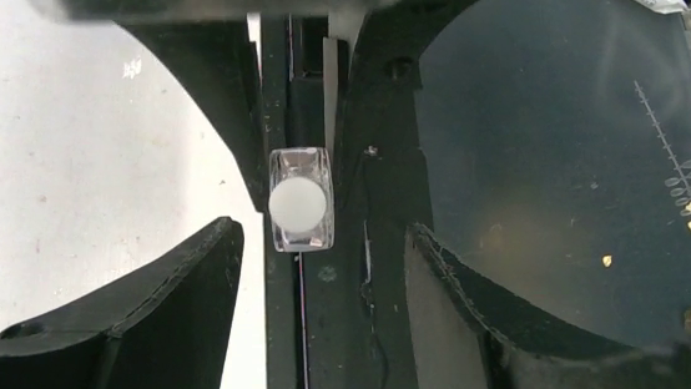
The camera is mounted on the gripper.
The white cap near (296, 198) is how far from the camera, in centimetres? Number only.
14.6
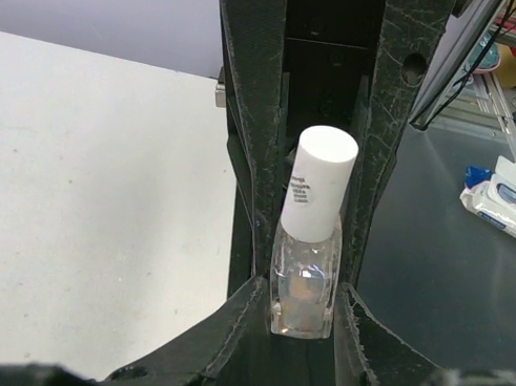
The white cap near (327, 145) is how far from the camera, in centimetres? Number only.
11.7
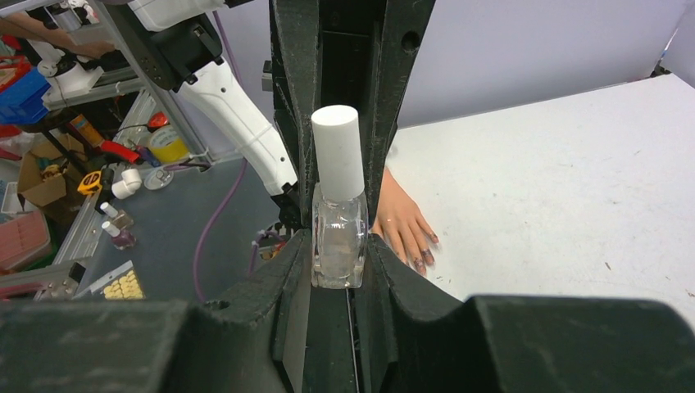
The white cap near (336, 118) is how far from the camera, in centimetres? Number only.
12.6
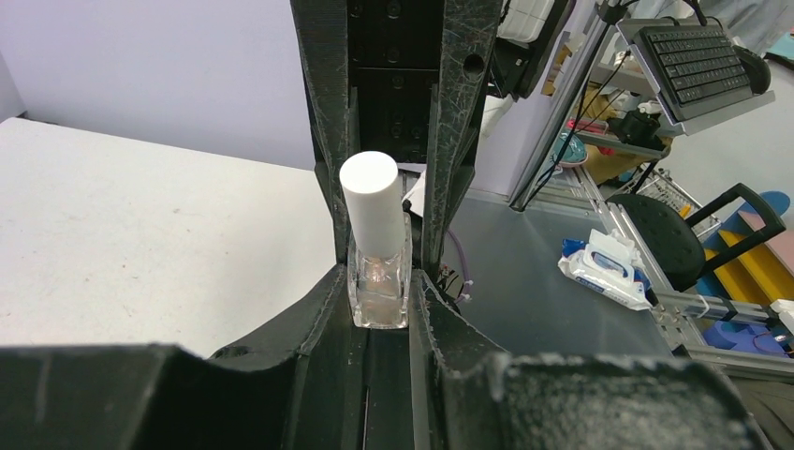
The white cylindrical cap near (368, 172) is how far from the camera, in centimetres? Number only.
10.6
